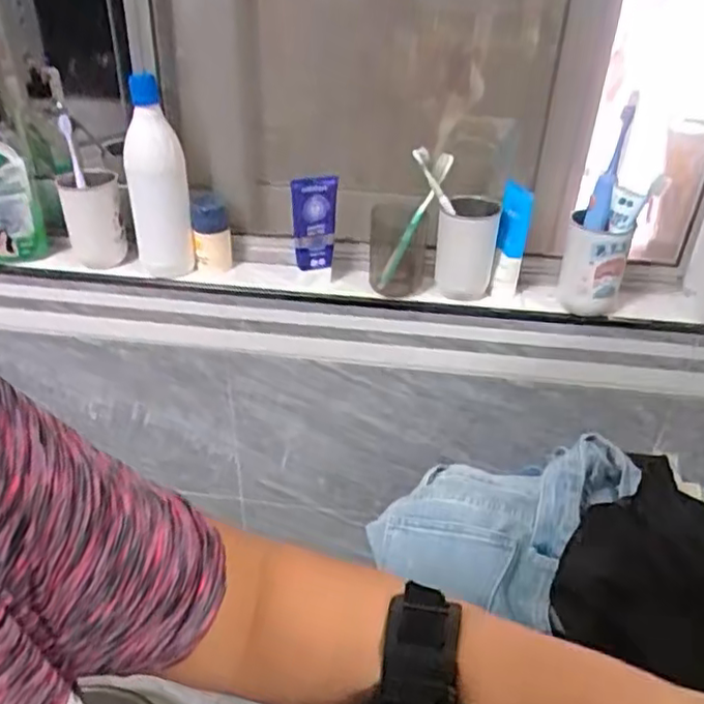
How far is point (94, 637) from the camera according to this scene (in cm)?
30.8

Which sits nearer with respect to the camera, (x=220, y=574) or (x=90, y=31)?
(x=220, y=574)

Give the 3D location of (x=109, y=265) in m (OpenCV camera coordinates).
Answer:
(-0.344, -0.123, 0.954)

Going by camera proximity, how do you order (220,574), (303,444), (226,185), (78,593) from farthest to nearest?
1. (303,444)
2. (226,185)
3. (220,574)
4. (78,593)

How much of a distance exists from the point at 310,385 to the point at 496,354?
27.8cm

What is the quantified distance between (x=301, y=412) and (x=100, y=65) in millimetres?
556

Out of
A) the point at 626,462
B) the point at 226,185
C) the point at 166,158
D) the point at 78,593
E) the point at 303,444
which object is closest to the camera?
the point at 78,593

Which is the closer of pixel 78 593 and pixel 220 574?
pixel 78 593

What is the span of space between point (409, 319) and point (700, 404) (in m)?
0.439

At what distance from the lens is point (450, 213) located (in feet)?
2.969

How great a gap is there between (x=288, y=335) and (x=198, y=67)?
14.92 inches

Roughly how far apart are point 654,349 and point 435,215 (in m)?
0.352

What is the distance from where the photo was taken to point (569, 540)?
0.658m

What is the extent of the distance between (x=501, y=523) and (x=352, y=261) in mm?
461

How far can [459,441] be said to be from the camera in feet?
3.415

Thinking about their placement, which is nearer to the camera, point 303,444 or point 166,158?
point 166,158

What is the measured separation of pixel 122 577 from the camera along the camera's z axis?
290 mm

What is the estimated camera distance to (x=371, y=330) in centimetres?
94.9

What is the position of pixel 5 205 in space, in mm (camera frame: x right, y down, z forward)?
(-476, -201, 925)

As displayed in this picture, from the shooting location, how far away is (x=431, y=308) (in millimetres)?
929

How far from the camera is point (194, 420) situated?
108.4 cm

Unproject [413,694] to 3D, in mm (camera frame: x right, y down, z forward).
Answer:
(29, 162, 319)

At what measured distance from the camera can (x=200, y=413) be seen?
1.072 metres
